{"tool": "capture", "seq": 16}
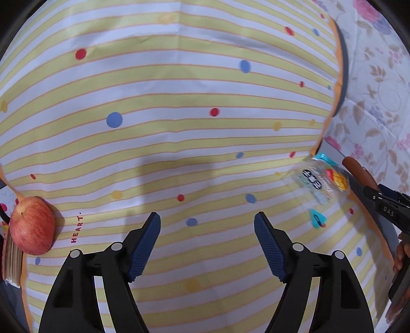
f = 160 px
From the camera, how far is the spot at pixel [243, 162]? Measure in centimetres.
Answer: 22.4
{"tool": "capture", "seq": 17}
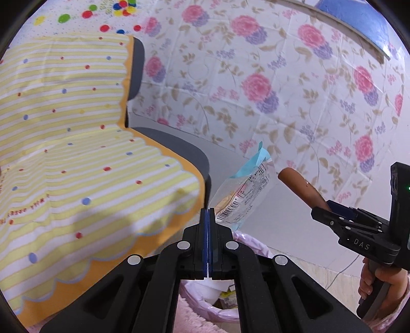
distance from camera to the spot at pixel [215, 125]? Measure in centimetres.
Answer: 61.5
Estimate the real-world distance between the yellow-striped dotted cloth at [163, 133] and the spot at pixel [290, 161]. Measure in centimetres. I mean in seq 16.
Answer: 23.2
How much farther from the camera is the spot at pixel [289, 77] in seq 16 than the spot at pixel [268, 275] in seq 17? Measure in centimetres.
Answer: 9.2
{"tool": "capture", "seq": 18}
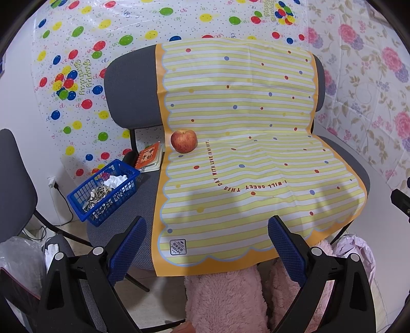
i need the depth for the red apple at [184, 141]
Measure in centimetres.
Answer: 44.2
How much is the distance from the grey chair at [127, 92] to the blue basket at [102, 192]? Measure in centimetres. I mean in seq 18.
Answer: 31.2
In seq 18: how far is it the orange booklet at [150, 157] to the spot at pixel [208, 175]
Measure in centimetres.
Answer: 18.0
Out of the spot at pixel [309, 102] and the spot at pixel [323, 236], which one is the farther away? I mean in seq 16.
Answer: spot at pixel [309, 102]
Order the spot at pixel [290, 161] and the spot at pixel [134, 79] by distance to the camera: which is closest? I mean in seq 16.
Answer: spot at pixel [134, 79]
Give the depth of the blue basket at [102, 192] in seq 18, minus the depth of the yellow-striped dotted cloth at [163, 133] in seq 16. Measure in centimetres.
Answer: 16.6
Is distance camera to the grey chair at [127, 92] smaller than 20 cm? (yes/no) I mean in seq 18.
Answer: No
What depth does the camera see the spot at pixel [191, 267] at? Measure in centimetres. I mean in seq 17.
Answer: 6.6
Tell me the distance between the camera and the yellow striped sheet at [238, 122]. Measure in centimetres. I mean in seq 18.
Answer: 50.4
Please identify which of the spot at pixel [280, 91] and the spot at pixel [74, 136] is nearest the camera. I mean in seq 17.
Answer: spot at pixel [74, 136]
